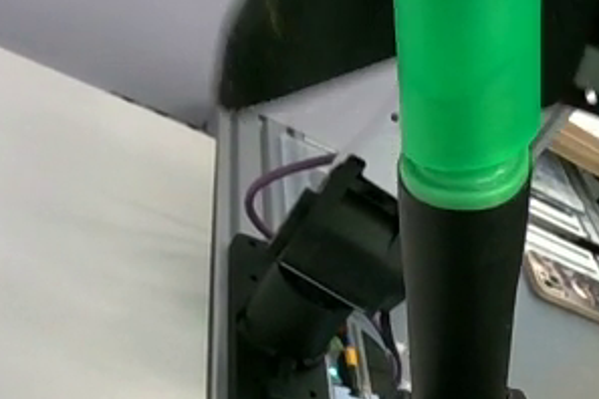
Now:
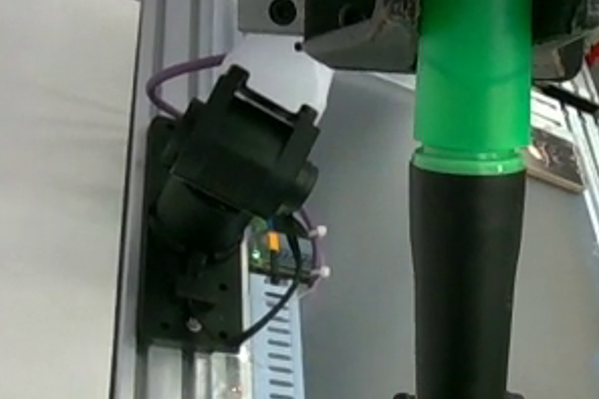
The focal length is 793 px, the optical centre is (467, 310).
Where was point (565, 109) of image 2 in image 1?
[597, 260]
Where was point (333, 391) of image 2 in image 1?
out of view
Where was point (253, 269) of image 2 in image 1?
[336, 382]
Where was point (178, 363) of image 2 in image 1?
out of view
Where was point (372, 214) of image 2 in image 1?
hidden
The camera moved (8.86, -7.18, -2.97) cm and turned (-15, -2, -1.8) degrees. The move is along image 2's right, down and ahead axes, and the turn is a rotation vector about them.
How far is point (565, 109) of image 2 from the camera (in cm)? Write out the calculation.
Same point in image 1: (597, 260)
Lens distortion: small
Corrected for the turn = (597, 260) rotated by (15, 2, 1.8) degrees = (638, 47)
Disparity in x = 638 - 565 = 73 px
Pixels from centre = 638 - 467 = 171 px
Depth = (focal length * move right - pixels from centre * move ahead) / disparity = (793 * 8.86 - 171 * (-2.97)) / 73 = (7025.98 - (-507.87)) / 73 = 7533.85 / 73 = 103.2 cm
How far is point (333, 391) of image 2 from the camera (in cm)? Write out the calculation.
Same point in image 1: out of view, so can't triangulate
Depth: about 59.0 cm
